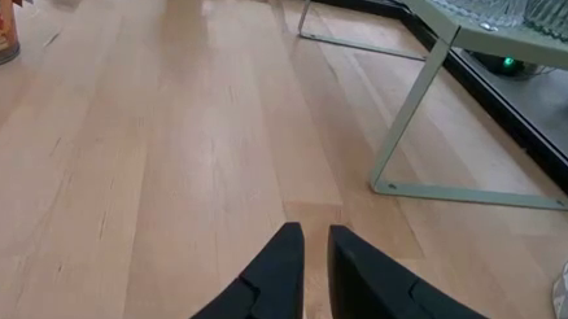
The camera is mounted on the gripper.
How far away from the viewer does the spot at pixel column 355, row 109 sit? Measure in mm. 435
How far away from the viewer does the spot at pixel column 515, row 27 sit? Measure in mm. 264
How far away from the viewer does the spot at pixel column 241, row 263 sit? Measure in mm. 241
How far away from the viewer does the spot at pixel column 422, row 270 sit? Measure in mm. 274
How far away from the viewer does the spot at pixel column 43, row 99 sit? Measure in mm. 317
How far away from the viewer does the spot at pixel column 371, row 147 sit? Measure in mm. 381
